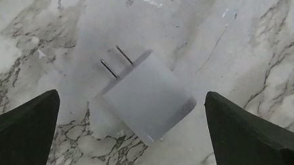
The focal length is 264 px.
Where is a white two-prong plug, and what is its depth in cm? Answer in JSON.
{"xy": [147, 95], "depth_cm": 15.8}
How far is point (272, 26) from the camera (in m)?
0.180
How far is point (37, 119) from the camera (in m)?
0.119
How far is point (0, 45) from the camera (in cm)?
16.6
